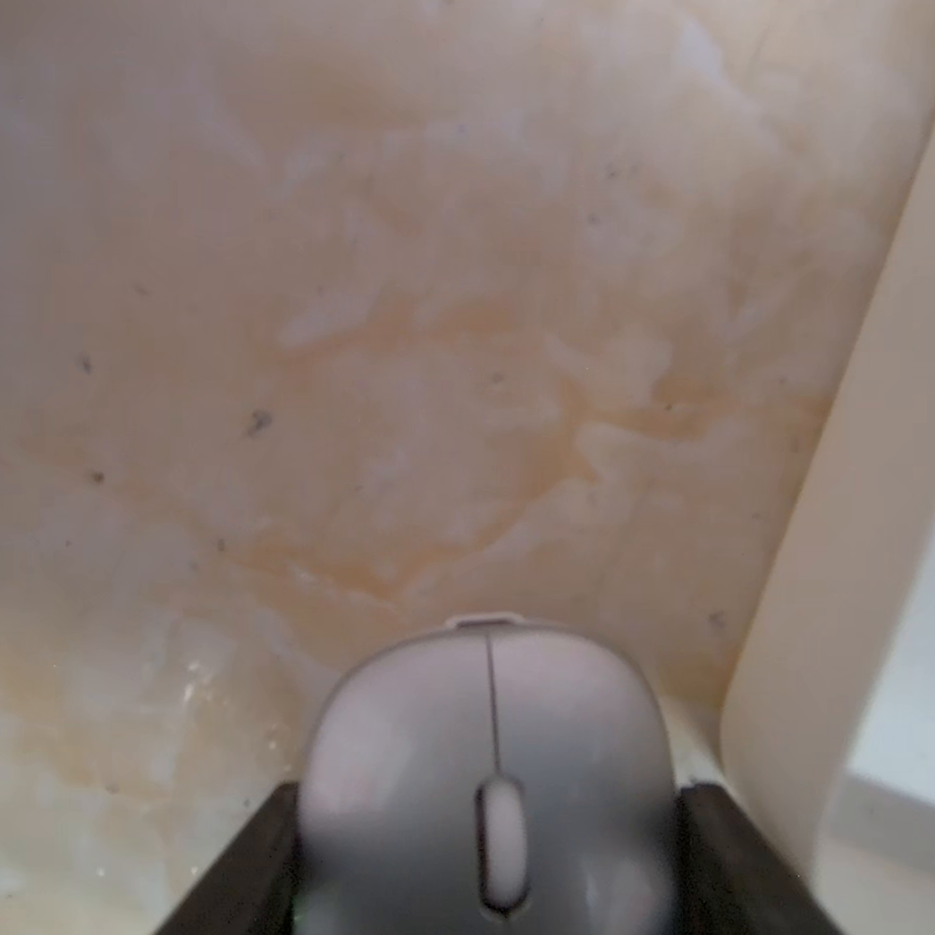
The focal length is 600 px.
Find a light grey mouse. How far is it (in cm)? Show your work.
Position in the image: (558, 924)
Edge pixels: (299, 819), (674, 819)
Apparent size = 674 − 299 = 375 px
Real size ≈ 5.0 cm
Depth = focal length × real size ÷ apparent size = 600 × 5.0 ÷ 375 = 8.0 cm
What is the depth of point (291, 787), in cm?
9.0
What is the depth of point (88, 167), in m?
0.10
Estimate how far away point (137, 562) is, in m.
0.10
